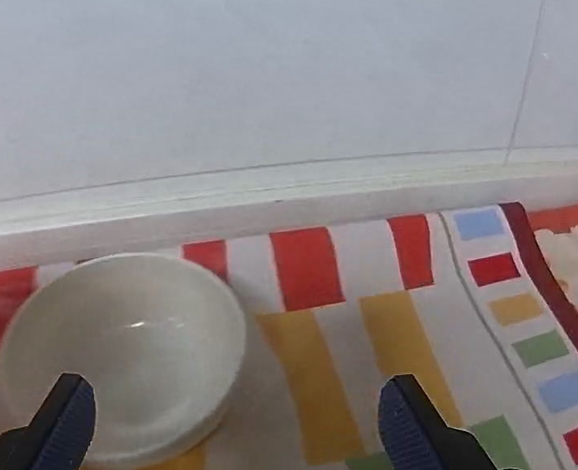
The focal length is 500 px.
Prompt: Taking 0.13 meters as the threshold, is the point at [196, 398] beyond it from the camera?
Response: yes

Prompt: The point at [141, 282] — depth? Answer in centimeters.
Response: 27 centimeters

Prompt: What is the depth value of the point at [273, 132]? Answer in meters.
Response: 0.32 meters

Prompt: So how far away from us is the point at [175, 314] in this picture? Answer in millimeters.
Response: 271 millimeters

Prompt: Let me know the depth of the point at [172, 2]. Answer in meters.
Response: 0.25 meters

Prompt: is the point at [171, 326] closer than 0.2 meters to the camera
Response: no

